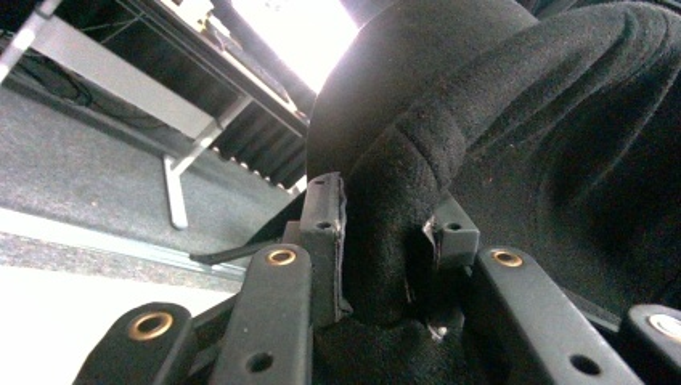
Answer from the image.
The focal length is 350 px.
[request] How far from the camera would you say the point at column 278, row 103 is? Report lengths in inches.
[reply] 44.2
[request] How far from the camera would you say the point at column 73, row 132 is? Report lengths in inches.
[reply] 55.3
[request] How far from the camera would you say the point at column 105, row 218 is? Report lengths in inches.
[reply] 48.9
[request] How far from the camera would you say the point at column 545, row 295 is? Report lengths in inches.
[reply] 2.4
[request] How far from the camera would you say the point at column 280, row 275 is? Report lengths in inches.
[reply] 2.7
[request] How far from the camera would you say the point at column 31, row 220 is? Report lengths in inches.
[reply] 40.2
